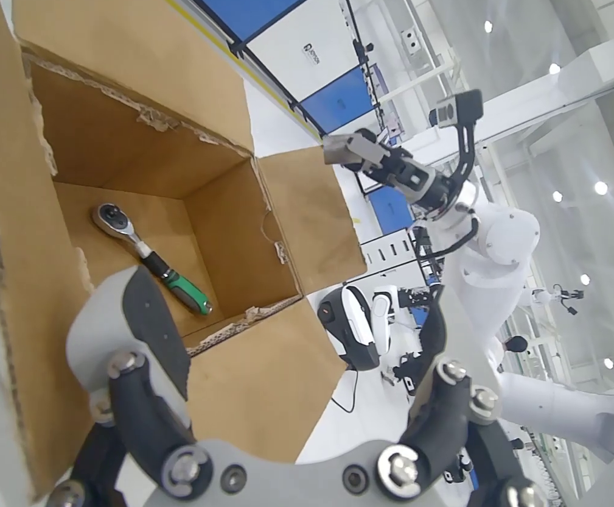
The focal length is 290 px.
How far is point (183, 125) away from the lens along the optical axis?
30.9 cm

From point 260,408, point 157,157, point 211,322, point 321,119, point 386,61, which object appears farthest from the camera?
point 386,61

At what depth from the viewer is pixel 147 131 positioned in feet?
0.968

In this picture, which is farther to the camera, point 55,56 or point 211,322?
point 211,322

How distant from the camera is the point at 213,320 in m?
0.460

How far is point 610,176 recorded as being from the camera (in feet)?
17.916

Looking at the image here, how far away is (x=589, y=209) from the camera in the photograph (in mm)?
5943

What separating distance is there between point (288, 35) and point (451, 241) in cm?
320.9

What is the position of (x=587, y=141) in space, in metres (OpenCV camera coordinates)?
(5.654, -2.273, 5.764)

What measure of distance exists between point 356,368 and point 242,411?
2335 mm

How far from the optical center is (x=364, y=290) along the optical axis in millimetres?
3316

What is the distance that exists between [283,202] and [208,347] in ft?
0.858

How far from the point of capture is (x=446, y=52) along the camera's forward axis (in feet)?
20.214

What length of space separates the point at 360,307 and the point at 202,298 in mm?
2246

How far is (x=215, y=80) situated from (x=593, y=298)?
843.0 centimetres

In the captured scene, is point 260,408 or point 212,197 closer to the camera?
point 260,408

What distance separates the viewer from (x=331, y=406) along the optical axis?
81.80 inches

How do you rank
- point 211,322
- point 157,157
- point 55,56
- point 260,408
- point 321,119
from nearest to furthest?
point 55,56 → point 260,408 → point 157,157 → point 211,322 → point 321,119

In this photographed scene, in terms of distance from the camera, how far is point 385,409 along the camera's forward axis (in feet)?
10.737

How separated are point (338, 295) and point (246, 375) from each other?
7.271 feet

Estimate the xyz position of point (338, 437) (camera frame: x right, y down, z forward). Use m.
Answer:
(0.235, 1.347, 2.027)

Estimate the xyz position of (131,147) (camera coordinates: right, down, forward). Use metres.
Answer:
(-0.190, -0.115, 0.309)

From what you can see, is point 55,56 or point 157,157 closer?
point 55,56
